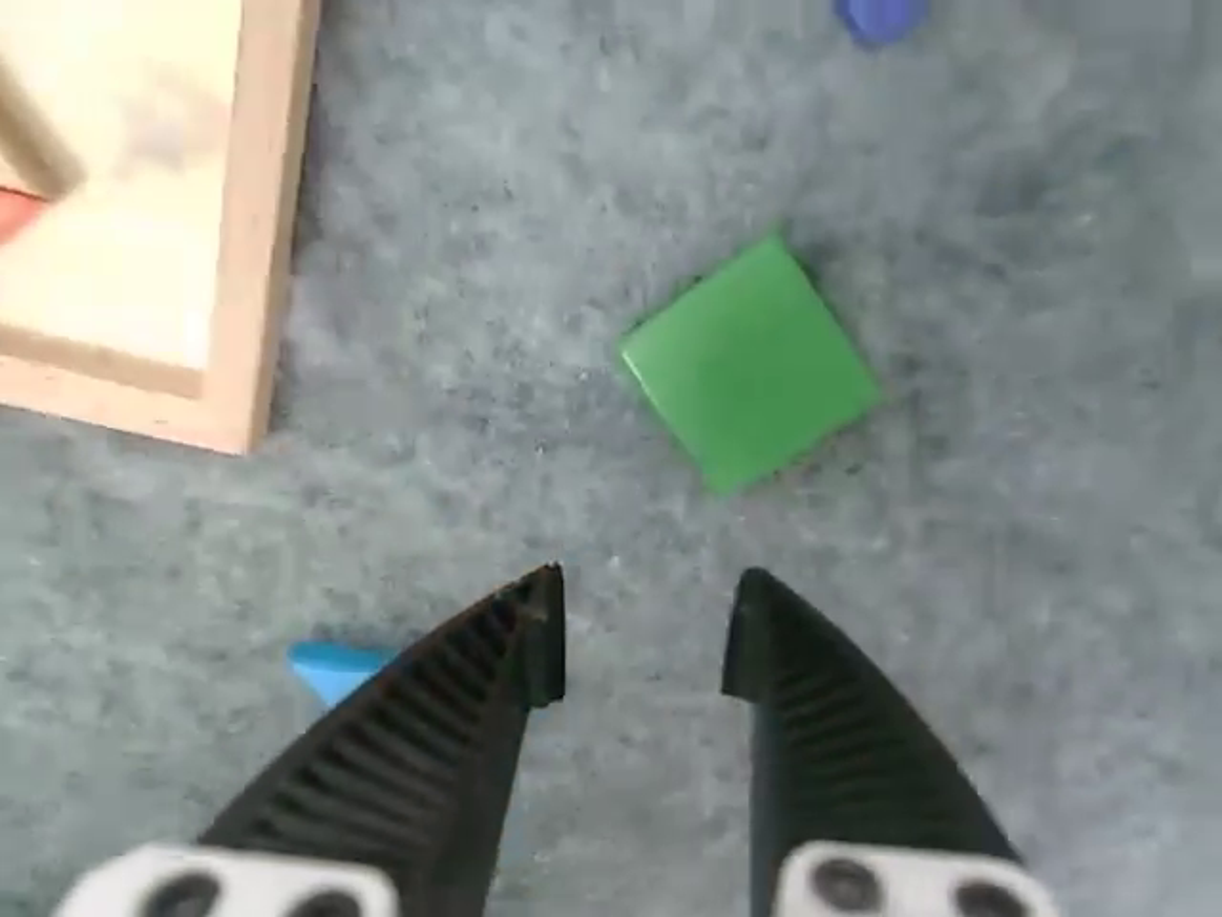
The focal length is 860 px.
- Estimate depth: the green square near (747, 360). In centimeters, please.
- about 15 cm
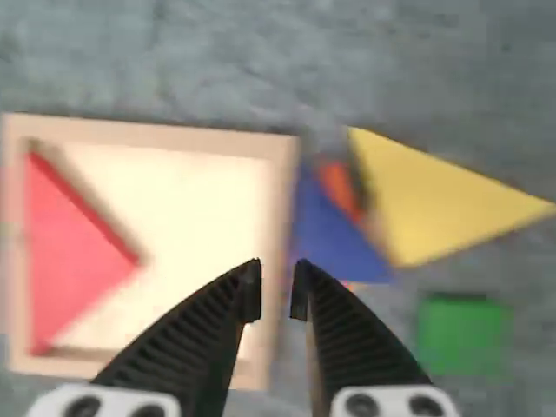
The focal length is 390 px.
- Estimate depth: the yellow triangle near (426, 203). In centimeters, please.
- about 18 cm
